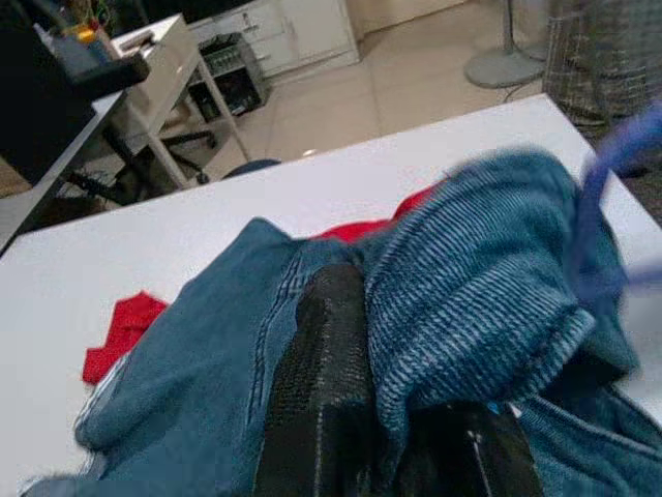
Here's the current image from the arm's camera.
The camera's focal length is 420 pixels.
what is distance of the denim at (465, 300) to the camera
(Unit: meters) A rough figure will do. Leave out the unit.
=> 0.06
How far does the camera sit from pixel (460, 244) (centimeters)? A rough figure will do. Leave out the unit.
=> 7
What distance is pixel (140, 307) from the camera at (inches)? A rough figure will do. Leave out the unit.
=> 16
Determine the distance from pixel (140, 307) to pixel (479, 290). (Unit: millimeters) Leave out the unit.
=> 394
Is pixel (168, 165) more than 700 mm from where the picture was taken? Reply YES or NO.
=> YES
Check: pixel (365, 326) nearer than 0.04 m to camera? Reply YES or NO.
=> NO
